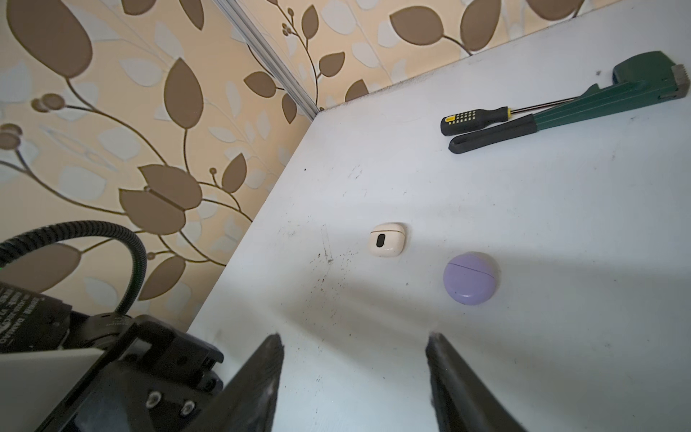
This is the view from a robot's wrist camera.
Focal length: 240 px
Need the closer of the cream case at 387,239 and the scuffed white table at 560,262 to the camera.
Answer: Looks like the scuffed white table.
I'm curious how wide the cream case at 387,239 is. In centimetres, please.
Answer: Something like 5.2 centimetres.
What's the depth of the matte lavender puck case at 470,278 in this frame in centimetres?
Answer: Approximately 24.6 centimetres.
